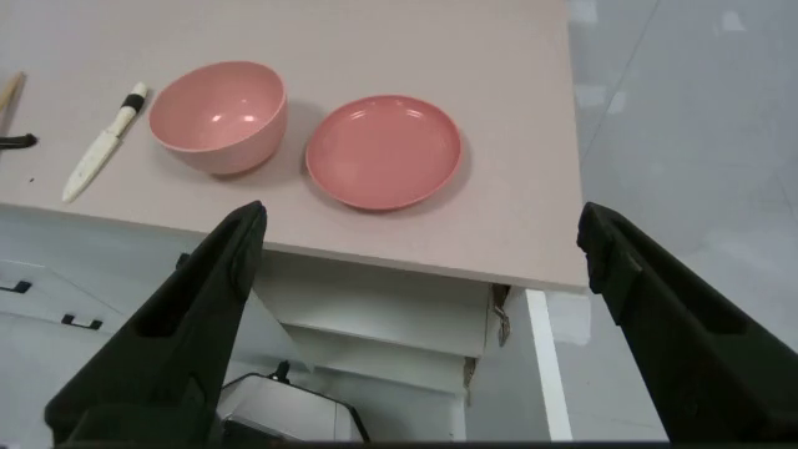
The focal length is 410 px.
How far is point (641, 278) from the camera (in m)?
0.093
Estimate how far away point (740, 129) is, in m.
0.824
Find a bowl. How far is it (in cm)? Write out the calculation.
Pixel: (218, 115)
Opposite edges: (149, 118), (286, 118)
Size in pixels = 286 − 149 = 137 px
Actual size ≈ 15.0 cm
Distance = focal length × actual size / size in pixels = 410 × 15.0 / 137 = 44.9 cm
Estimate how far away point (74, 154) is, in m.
0.505
